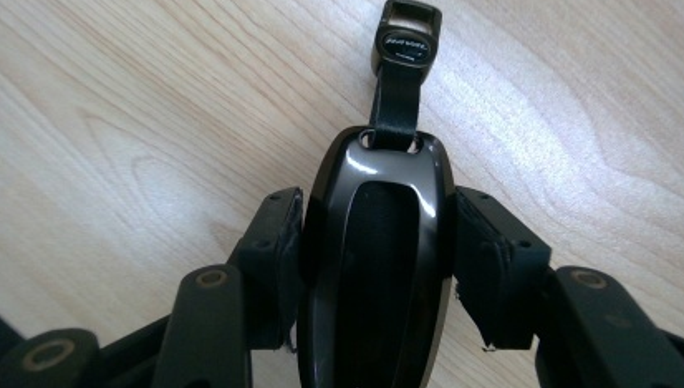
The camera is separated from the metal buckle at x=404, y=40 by 9.4 centimetres.
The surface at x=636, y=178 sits 13.7 centimetres from the camera.
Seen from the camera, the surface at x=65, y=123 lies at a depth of 15.5 centimetres.
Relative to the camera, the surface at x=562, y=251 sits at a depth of 14.3 centimetres.
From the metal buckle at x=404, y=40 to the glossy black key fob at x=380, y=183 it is 3.8 centimetres.
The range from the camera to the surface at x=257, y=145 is 14.9 centimetres.
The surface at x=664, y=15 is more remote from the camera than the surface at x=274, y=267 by 5.9 centimetres.
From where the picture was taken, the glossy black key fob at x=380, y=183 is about 9.0 centimetres away.
